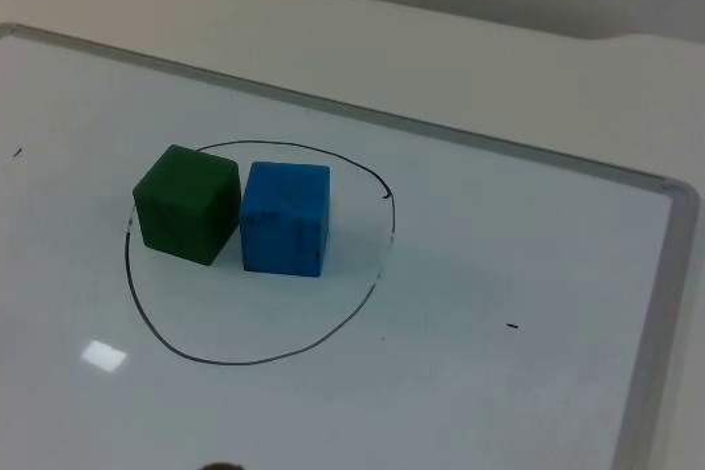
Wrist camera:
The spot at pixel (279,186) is 0.057 metres above the work surface.
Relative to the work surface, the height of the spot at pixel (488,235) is 0.000 metres.
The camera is 0.374 metres above the work surface.
